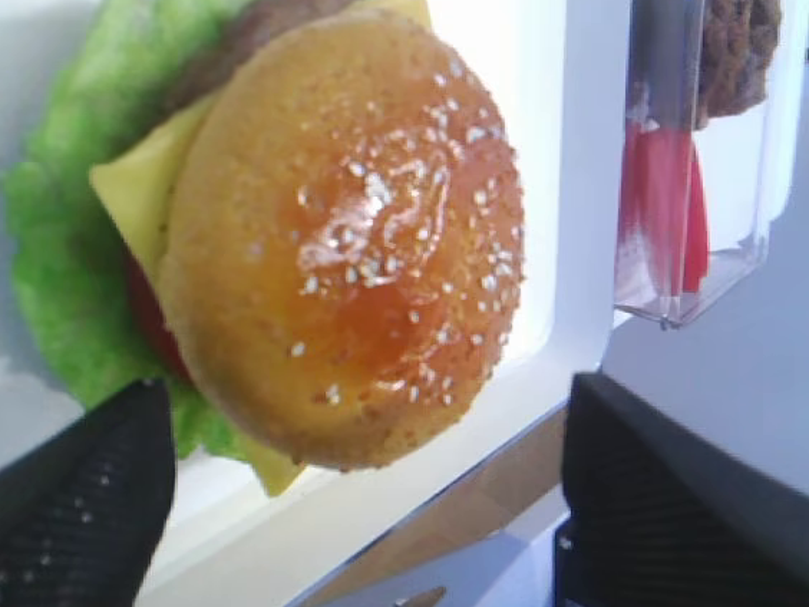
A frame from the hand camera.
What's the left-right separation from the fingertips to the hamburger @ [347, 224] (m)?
0.003 m left
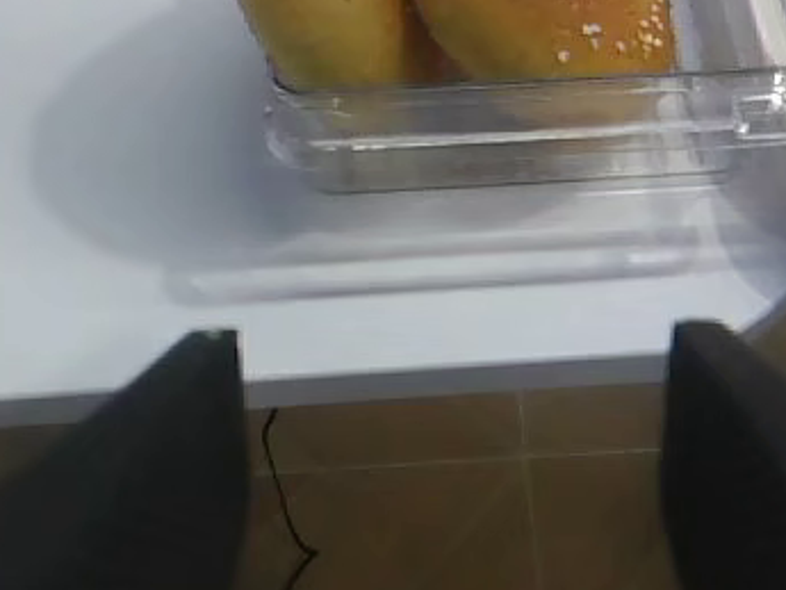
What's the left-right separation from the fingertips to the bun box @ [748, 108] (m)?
0.076 m right
